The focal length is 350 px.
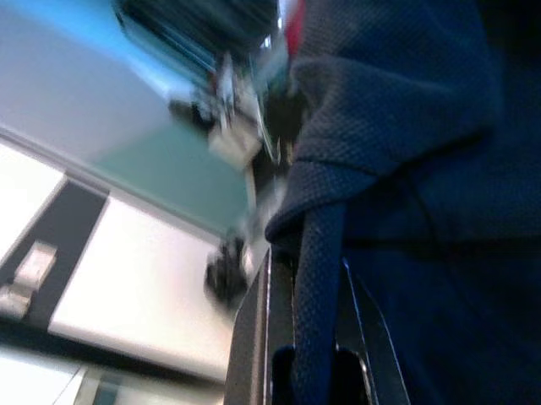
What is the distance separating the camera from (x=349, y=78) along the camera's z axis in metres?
0.079

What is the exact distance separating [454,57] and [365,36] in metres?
0.024

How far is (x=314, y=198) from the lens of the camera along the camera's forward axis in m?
0.072

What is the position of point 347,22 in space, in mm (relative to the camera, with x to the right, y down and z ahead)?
(19, -47, 89)

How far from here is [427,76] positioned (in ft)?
0.279

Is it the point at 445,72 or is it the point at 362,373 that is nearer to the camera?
the point at 362,373

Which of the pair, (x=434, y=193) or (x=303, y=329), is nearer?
(x=303, y=329)

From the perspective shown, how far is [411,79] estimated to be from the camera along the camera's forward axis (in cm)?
8.3

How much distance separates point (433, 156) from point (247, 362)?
0.072 meters

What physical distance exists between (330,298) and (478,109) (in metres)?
0.065

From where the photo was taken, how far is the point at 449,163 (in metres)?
0.097

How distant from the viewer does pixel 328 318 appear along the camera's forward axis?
0.068 m

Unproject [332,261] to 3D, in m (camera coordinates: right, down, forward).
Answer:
(0.012, 0.012, 0.070)

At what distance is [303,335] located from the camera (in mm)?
66

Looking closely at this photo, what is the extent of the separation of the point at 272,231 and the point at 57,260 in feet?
3.933

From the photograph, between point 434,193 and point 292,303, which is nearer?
point 292,303

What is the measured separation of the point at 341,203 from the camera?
71 millimetres

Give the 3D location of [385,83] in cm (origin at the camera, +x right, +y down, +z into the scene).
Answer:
(2.6, -2.7, 7.9)

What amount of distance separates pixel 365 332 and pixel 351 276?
0.012 m

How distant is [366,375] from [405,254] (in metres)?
0.047

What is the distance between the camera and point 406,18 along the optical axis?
8.7 cm
